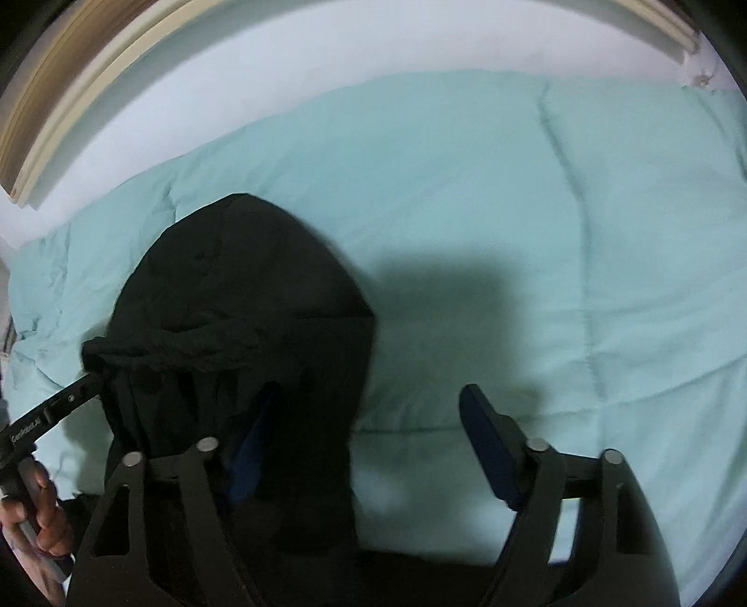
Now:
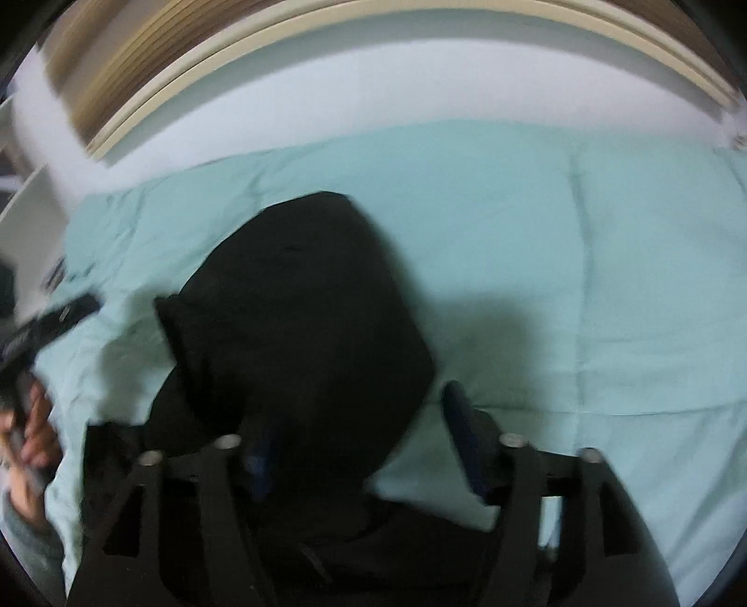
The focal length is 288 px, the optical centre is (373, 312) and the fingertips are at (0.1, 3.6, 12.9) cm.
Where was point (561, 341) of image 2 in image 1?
[565, 319]
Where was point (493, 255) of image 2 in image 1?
[464, 226]
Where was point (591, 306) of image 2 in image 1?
[595, 274]
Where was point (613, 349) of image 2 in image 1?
[627, 319]
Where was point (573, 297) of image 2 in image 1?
[571, 266]
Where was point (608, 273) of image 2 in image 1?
[608, 232]
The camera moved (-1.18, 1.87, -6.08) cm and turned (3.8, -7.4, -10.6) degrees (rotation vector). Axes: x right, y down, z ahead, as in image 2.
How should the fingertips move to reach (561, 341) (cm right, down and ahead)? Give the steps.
In image 1: (565, 319)
Lens distortion: noticeable, but triangulation still works here
With the camera's turn undone = (565, 319) rotated by (-3.8, 7.4, 10.6) degrees = (619, 383)
Disparity in x = 619 - 561 = 58 px
Pixels from centre = 619 - 373 = 246 px
Depth = (focal length * move right - pixels from centre * move ahead) / disparity = (288 * (-1.18) - 246 * (-6.08)) / 58 = (-339.84 - (-1495.68)) / 58 = 1155.84 / 58 = 19.9 cm
Right of the camera ~ 15.5 cm
Down from the camera ~ 2.4 cm
Offset = (right, down, depth) - fingertips = (15.5, 2.4, 19.9) - (0.1, 3.6, 12.9) = (15.4, -1.2, 7.0) cm
If I closed now, would that point be between the fingertips? no
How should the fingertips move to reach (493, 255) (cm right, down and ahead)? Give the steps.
In image 1: (464, 226)
Lens distortion: too large to triangulate
Estimated depth ~ 24.7 cm
Right of the camera ~ 11.2 cm
Down from the camera ~ -5.2 cm
Offset = (right, down, depth) - fingertips = (11.2, -5.2, 24.7) - (0.1, 3.6, 12.9) = (11.1, -8.8, 11.8) cm
If I closed now, would that point be between the fingertips? no
